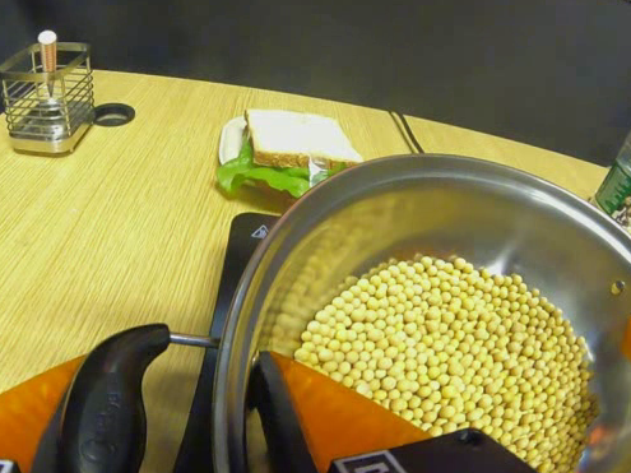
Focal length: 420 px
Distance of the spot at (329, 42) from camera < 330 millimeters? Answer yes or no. No.
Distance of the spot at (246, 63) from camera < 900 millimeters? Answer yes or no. Yes.
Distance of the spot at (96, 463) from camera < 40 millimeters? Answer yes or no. No.
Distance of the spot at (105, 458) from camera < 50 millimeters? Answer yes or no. No.
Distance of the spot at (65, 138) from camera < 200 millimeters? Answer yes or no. No.
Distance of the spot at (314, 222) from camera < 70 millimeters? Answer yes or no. No.
